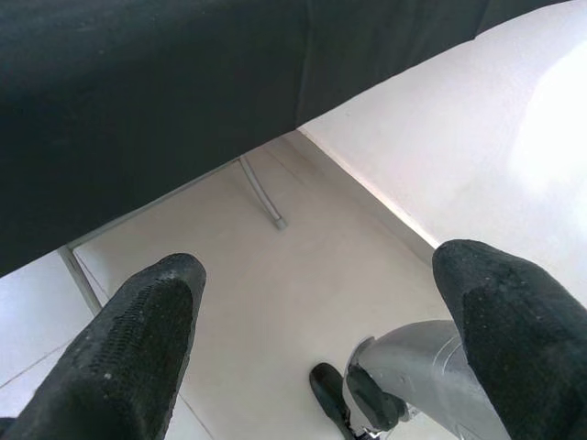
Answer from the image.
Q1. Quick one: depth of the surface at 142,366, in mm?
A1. 66

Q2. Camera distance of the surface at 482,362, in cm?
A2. 8

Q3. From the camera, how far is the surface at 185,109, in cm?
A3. 23

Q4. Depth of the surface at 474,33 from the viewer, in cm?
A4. 38

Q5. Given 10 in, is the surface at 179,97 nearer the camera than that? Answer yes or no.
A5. Yes

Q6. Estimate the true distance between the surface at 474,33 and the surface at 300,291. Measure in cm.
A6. 71

